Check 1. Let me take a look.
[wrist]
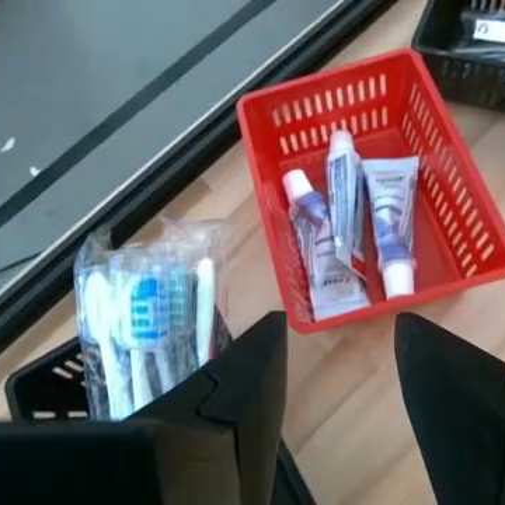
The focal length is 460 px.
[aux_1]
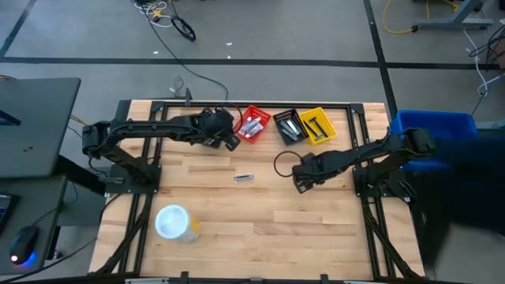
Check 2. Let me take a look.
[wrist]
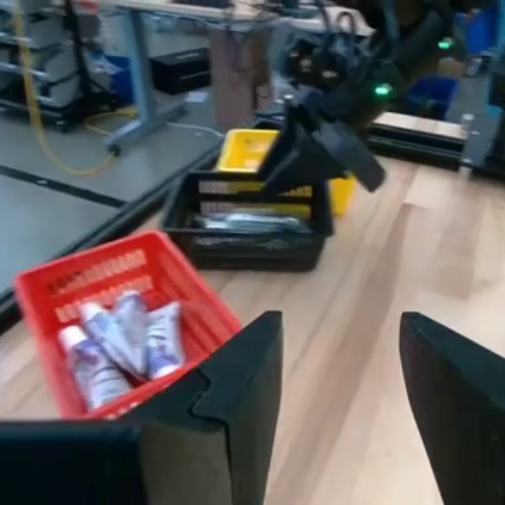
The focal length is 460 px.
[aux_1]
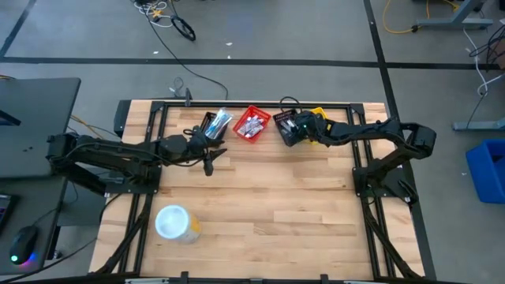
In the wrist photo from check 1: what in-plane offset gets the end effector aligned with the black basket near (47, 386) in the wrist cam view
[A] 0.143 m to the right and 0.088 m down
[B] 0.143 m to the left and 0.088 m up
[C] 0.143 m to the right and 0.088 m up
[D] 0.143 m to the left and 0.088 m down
D
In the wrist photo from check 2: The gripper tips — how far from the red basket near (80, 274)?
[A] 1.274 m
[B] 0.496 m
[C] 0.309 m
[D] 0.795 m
C
